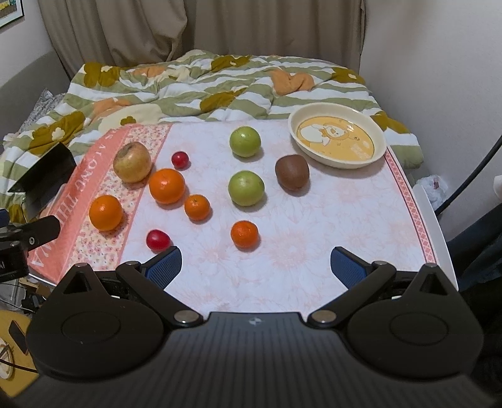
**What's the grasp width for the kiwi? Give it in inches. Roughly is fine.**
2

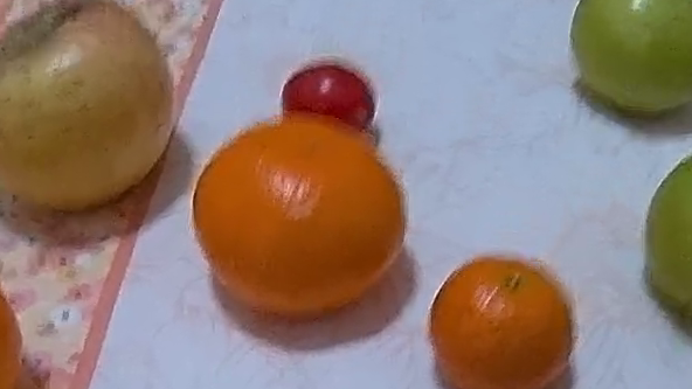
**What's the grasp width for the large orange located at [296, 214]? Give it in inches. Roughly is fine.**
2

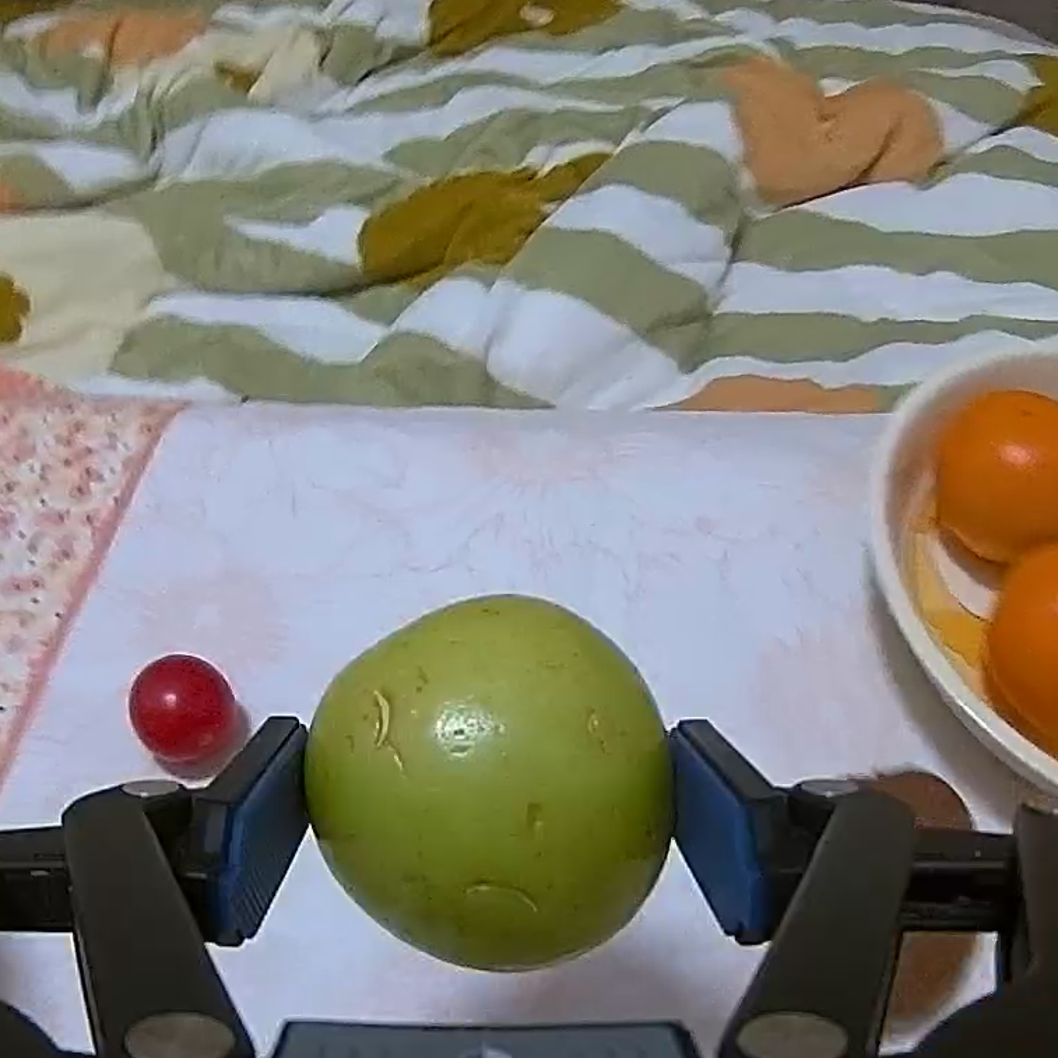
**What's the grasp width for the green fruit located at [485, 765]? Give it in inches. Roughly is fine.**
2

